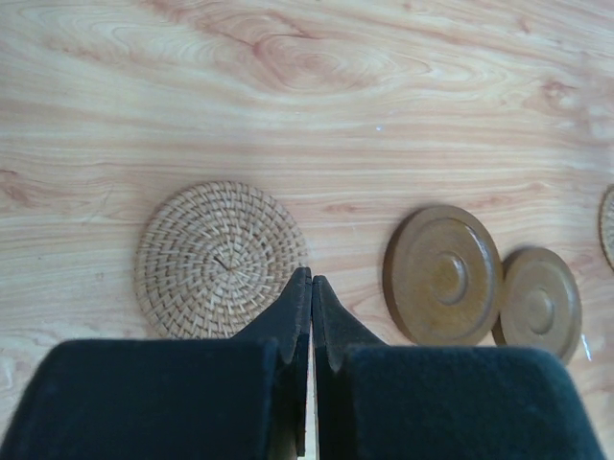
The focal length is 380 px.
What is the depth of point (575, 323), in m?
0.339
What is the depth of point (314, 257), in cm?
24.3
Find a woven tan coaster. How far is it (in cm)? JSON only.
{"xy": [221, 251], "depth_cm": 21.2}
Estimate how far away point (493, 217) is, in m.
0.320
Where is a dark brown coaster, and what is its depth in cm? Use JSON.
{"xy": [442, 265], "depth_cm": 27.8}
